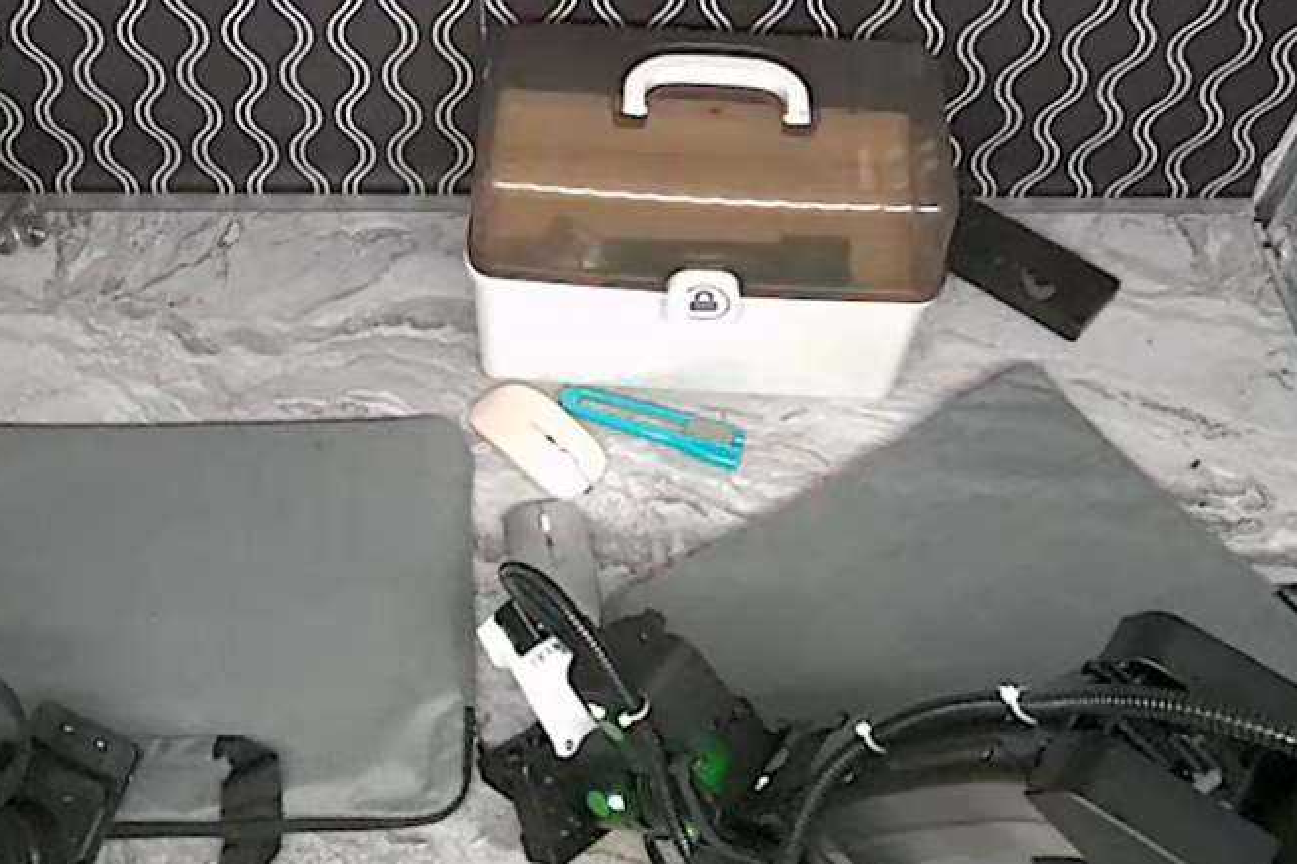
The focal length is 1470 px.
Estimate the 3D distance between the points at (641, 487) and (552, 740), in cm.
27.4
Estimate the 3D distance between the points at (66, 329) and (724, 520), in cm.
52.7
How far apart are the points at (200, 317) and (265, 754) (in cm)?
39.6
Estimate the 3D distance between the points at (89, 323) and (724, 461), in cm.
50.0
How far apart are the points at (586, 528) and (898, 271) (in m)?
0.290
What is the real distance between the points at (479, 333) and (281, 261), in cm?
21.9
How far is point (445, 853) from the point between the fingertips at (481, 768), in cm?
5.5
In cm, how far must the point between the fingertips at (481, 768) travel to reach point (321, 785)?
10.0
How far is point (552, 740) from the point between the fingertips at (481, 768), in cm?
10.9
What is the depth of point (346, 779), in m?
0.884
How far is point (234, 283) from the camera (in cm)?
117.9
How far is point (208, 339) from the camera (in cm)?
114.0
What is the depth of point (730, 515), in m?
1.040
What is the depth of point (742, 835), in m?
0.721
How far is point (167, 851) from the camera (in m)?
0.894
